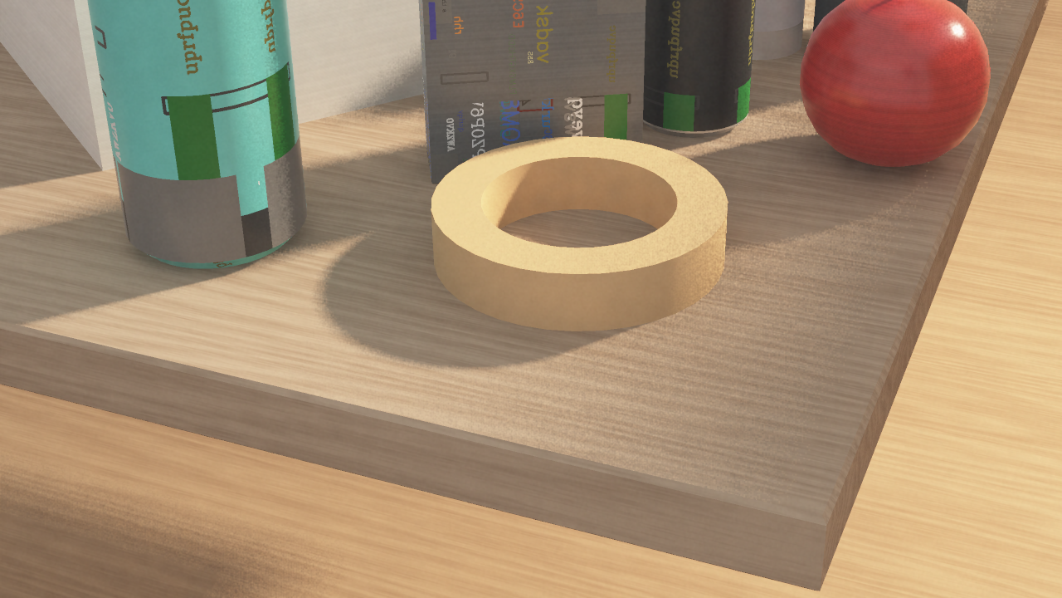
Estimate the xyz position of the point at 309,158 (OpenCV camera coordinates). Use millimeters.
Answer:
(-98, -62, 706)

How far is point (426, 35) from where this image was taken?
0.647m

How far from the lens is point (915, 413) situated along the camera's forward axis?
66.46 inches

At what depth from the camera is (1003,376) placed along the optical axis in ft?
5.725

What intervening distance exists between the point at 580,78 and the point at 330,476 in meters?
1.006

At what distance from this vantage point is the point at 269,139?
0.603 m

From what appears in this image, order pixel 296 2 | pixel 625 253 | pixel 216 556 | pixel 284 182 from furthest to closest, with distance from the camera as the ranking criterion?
pixel 216 556 > pixel 296 2 > pixel 284 182 > pixel 625 253

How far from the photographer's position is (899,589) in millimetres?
1451

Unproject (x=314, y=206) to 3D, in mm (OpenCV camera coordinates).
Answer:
(-90, -39, 667)

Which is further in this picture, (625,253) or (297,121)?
(297,121)

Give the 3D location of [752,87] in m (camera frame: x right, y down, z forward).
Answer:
(0.107, -0.101, 0.766)

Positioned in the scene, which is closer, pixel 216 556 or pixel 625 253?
pixel 625 253

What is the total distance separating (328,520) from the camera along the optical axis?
5.080 ft

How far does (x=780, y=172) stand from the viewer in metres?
0.688

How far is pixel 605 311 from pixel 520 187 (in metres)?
0.092

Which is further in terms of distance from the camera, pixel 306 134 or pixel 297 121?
pixel 306 134

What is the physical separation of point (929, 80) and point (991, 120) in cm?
11.2

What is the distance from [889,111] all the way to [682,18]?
0.327 ft

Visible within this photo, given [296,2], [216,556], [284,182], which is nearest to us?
[284,182]

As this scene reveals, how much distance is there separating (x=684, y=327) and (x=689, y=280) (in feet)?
0.061

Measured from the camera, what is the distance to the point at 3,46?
82.5 centimetres

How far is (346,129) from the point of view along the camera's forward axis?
731 millimetres

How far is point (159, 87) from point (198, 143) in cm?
2.5
